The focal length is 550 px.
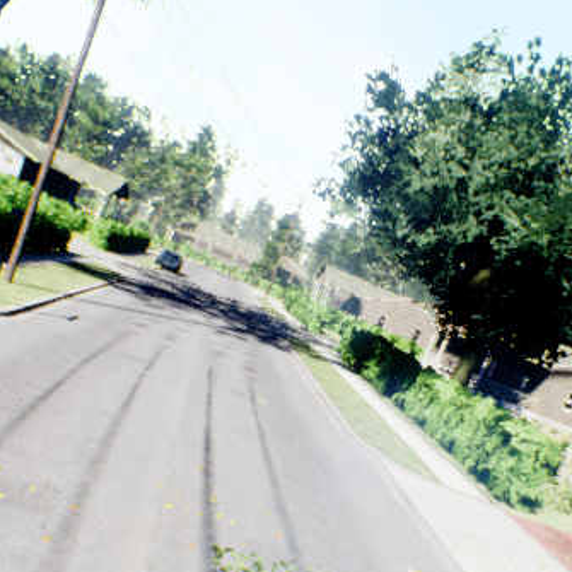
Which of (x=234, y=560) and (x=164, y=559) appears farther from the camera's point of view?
(x=234, y=560)

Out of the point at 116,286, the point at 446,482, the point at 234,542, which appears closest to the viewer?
the point at 234,542

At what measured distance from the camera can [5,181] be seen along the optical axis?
164 feet

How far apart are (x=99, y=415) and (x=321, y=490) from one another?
3961mm

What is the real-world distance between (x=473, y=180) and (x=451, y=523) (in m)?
11.2

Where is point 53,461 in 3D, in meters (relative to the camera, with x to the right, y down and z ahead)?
(-2.91, 2.28, 7.11)

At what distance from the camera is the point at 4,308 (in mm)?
13893

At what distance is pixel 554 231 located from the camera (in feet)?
46.7

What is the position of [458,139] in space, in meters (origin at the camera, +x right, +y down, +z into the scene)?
(5.22, -4.26, 16.54)

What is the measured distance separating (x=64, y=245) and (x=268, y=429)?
22419 millimetres

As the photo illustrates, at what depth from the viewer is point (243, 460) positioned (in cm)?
951

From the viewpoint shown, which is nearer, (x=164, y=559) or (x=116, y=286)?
(x=164, y=559)

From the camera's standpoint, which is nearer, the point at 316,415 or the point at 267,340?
the point at 316,415

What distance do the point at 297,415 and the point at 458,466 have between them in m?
5.01

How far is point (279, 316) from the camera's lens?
45.4 metres

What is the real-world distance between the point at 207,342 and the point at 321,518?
1288 centimetres

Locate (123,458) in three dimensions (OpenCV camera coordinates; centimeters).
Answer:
(-229, 252, 792)

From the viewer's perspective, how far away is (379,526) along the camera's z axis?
856cm

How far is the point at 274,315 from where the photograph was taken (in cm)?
4510

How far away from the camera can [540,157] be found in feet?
53.5

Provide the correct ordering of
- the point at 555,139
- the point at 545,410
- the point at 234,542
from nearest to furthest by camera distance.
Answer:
the point at 234,542
the point at 555,139
the point at 545,410

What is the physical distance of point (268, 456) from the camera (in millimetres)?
10158

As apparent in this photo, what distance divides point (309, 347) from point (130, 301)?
37.4 feet
